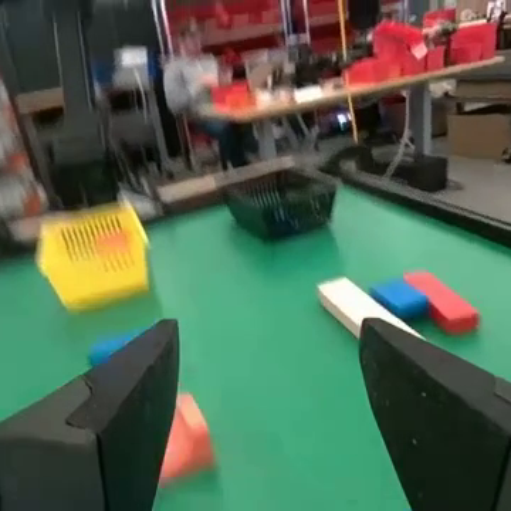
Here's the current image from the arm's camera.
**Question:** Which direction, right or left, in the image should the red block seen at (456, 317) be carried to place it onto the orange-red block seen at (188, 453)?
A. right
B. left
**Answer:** B. left

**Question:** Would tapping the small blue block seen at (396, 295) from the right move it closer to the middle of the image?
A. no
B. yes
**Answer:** B. yes

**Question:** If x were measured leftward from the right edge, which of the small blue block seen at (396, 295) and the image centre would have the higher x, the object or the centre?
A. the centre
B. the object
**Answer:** A. the centre

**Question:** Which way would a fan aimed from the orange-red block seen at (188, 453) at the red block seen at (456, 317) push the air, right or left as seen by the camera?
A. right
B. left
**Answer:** A. right

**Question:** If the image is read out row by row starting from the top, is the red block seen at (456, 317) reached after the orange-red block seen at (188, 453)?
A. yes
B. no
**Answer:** B. no

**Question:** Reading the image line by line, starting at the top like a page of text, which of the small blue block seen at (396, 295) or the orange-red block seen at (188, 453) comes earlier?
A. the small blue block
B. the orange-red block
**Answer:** A. the small blue block

